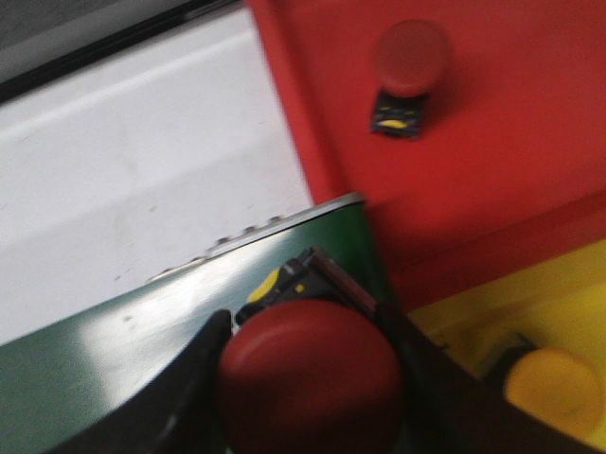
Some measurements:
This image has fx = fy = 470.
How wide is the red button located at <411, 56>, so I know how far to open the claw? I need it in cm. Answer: Approx. 3.5cm.
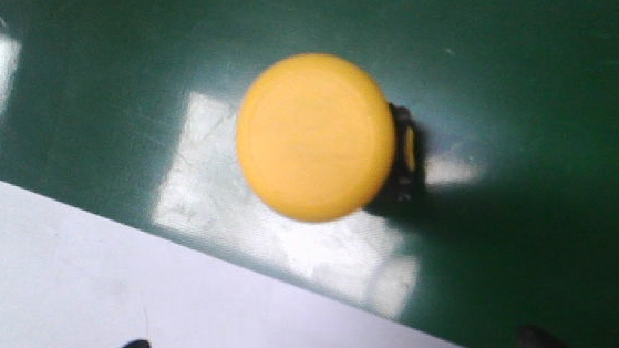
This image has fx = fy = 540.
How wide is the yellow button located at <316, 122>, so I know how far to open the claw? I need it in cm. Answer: Approx. 3.2cm.
